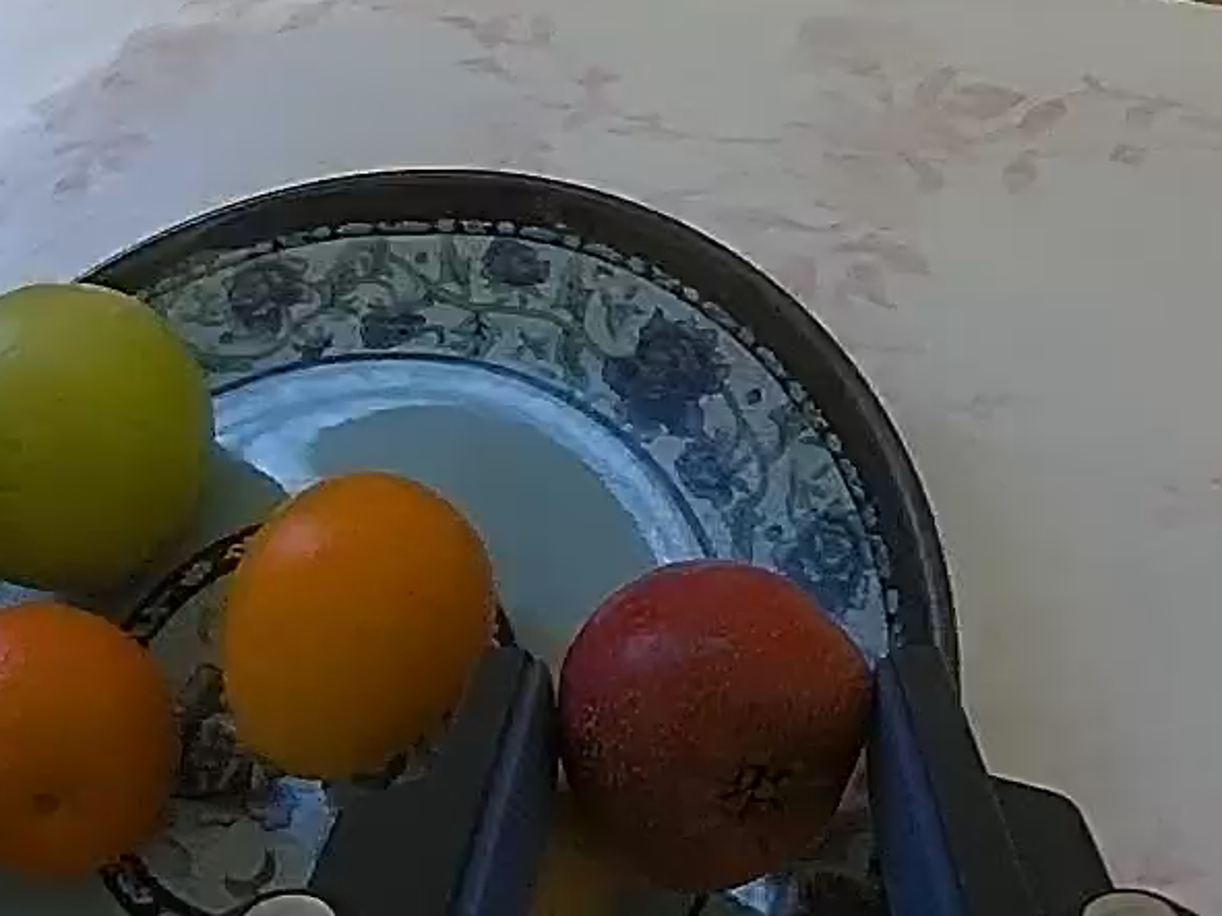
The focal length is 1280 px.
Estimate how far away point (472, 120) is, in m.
0.241
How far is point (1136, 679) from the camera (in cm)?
15.0
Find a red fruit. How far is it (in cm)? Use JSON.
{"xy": [710, 701], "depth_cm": 11.1}
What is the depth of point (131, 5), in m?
0.299
